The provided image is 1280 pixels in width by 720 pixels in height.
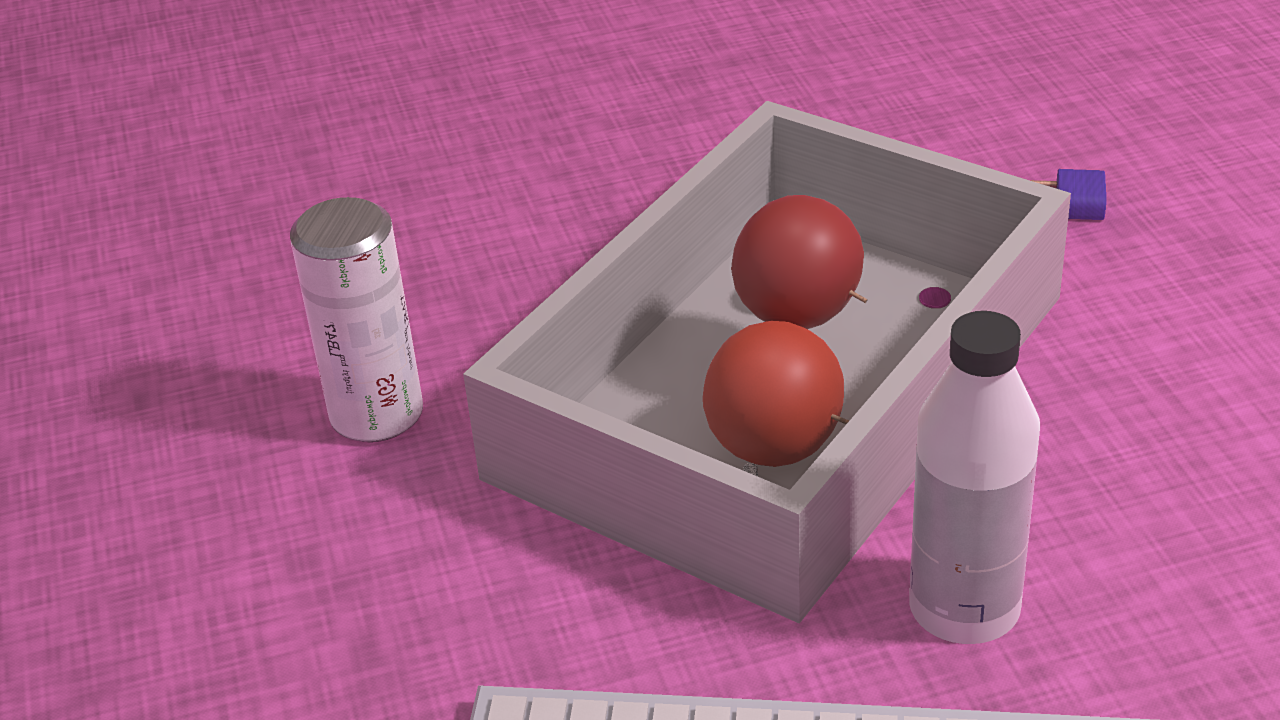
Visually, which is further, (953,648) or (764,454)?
(764,454)

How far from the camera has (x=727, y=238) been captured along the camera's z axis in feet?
3.762

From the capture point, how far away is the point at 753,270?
3.262 feet

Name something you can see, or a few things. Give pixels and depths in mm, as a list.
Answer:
- plug [1082, 192]: 1163 mm
- bottle [974, 486]: 845 mm

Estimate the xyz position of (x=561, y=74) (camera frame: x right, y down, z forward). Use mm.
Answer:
(-56, -202, 1339)

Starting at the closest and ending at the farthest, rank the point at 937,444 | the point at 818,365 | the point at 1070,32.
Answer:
the point at 937,444 < the point at 818,365 < the point at 1070,32

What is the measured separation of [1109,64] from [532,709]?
68.0 cm

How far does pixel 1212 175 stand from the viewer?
1.199 m

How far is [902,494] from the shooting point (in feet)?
3.257

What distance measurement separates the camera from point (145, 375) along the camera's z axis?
1.105 m

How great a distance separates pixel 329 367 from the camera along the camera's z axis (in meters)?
1.015

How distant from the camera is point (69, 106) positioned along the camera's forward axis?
1.343 meters

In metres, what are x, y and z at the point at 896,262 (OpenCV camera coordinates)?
(0.155, -0.059, 1.143)

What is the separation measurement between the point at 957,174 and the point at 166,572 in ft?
1.615

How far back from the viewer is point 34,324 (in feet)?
3.771

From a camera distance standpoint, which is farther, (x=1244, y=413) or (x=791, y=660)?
(x=1244, y=413)

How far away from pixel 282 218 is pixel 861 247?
0.410 metres

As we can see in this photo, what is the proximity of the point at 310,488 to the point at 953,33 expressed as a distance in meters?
0.601
